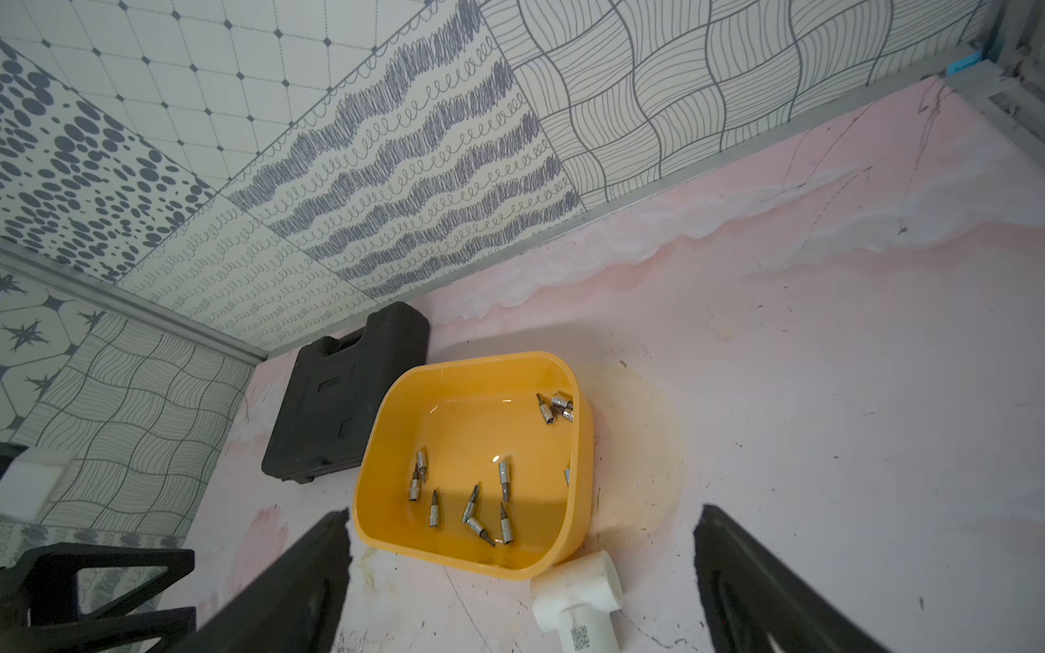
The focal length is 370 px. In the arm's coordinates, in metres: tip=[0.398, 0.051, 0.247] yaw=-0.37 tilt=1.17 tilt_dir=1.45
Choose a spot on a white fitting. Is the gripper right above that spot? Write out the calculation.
White fitting: at (575, 595)
Spot straight below the gripper: (686, 582)
Gap right in the picture ~ -0.069 m
Gap up in the picture ~ -0.007 m
Picture right, in the arm's axes = (cos(yaw), sin(yaw)) = (cos(-0.37), sin(-0.37)) = (0.932, -0.362)
Picture up, in the arm's axes = (-sin(yaw), cos(yaw)) = (0.362, 0.932)
Move = gap right * picture right + gap up * picture up = -0.069 * (0.932, -0.362) + (-0.007) * (0.362, 0.932) = (-0.067, 0.018) m
New position = tip + move = (0.398, 0.051) + (-0.067, 0.018) = (0.331, 0.069) m
Distance to move = sqrt((-0.067)**2 + 0.018**2) = 0.069 m
Lined up (within 0.02 m)? 0.069 >= 0.02, so no
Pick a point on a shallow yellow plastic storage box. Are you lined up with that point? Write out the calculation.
Shallow yellow plastic storage box: at (462, 409)
Spot straight below the gripper: (686, 582)
Gap right in the picture ~ -0.205 m
Gap up in the picture ~ 0.161 m
Picture right, in the arm's axes = (cos(yaw), sin(yaw)) = (cos(-0.37), sin(-0.37)) = (0.932, -0.362)
Picture up, in the arm's axes = (-sin(yaw), cos(yaw)) = (0.362, 0.932)
Move = gap right * picture right + gap up * picture up = -0.205 * (0.932, -0.362) + 0.161 * (0.362, 0.932) = (-0.133, 0.224) m
New position = tip + move = (0.398, 0.051) + (-0.133, 0.224) = (0.265, 0.275) m
Distance to move = sqrt((-0.133)**2 + 0.224**2) = 0.261 m
Lined up (within 0.02 m)? 0.261 >= 0.02, so no
